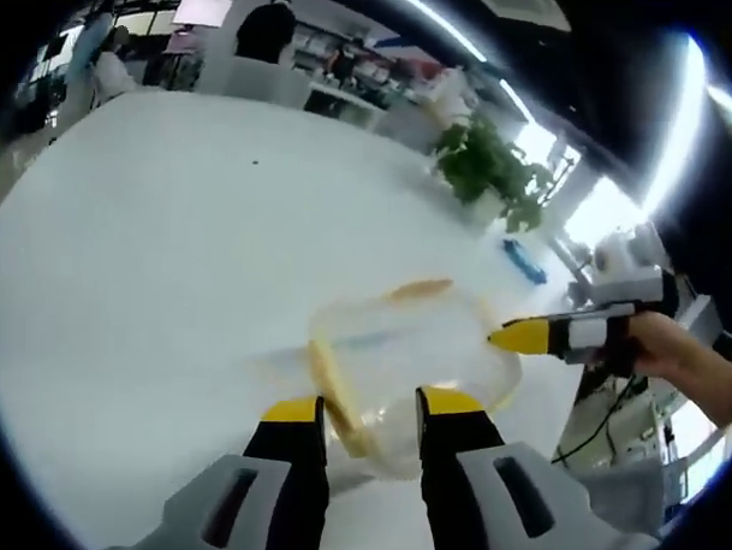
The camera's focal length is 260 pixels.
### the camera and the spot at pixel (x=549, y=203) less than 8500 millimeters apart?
Yes

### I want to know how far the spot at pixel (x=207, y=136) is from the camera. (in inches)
It's 14.5 inches away.

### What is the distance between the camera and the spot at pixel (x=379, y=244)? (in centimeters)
35.7 centimeters from the camera.

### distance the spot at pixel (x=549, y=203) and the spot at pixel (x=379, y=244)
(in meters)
The distance is about 4.716 meters.

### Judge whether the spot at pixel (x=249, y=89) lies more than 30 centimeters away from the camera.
Yes

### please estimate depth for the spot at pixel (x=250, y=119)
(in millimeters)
I'd estimate 527 millimeters.

